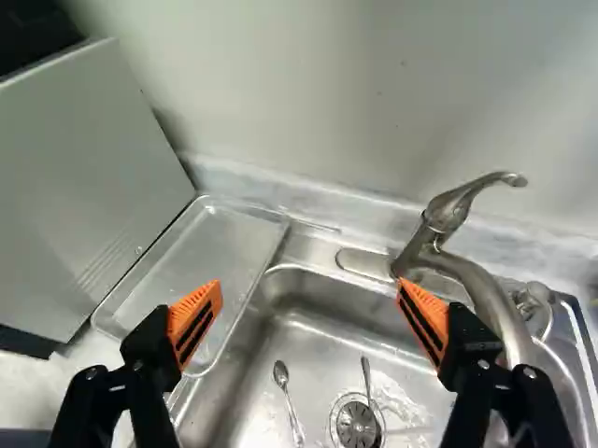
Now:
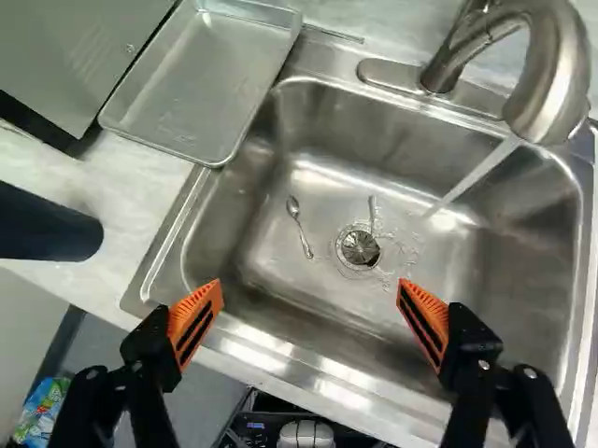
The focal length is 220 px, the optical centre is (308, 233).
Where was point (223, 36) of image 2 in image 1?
[223, 228]
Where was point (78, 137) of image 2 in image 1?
[65, 341]
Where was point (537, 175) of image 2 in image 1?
hidden
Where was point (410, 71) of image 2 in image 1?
[381, 260]
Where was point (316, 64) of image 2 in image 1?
[301, 252]
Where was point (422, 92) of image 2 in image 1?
[393, 281]
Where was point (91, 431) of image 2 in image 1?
on the gripper
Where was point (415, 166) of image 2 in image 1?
[402, 332]
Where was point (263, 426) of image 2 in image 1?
out of view
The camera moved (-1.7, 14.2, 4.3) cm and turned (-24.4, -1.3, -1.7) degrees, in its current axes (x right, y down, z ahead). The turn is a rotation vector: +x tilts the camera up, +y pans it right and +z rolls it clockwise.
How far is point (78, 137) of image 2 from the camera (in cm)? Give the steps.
Match in image 1: (65, 341)
Lens distortion: too large to triangulate
Estimated depth ≈ 30.9 cm
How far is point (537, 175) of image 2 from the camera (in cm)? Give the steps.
Match in image 1: hidden, so can't triangulate
Estimated depth ≈ 34.0 cm
